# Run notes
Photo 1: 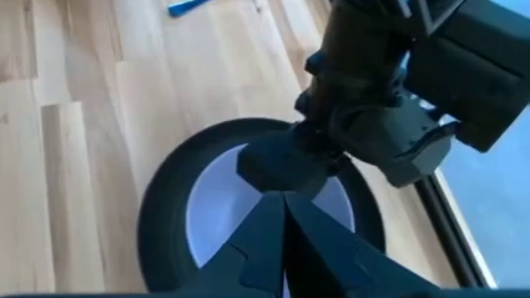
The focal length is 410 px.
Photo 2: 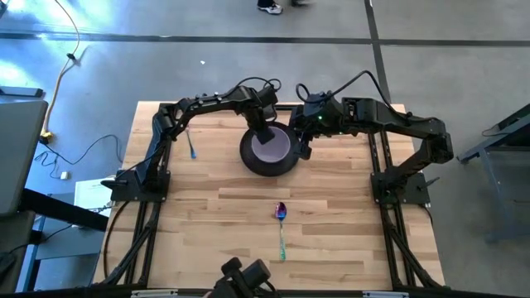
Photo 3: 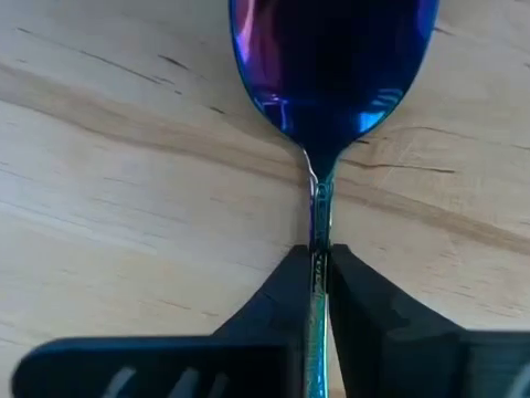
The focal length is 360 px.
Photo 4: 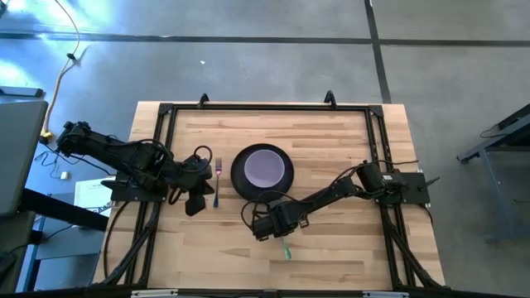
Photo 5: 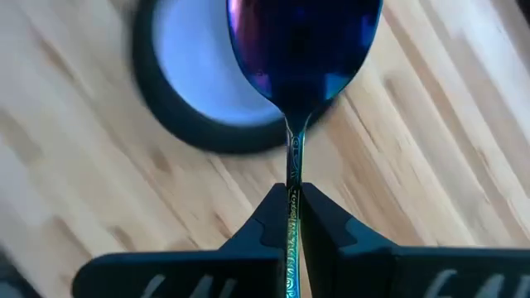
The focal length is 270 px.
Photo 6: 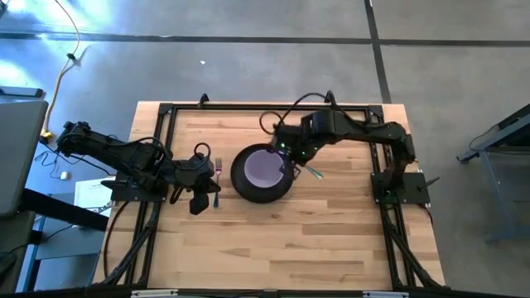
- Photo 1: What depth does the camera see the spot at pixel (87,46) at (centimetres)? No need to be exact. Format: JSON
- {"result_cm": 49}
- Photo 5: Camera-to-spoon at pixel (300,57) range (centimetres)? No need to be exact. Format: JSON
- {"result_cm": 9}
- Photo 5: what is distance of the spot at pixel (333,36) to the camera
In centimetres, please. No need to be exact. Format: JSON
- {"result_cm": 9}
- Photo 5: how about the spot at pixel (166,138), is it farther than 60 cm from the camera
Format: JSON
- {"result": false}
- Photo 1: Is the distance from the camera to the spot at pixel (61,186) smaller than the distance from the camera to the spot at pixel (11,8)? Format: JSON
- {"result": true}
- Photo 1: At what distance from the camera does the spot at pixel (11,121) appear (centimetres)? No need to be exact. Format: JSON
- {"result_cm": 44}
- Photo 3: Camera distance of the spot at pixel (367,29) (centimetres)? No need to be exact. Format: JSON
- {"result_cm": 7}
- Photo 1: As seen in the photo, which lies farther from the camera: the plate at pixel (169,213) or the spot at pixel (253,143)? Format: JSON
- {"result": "plate at pixel (169,213)"}
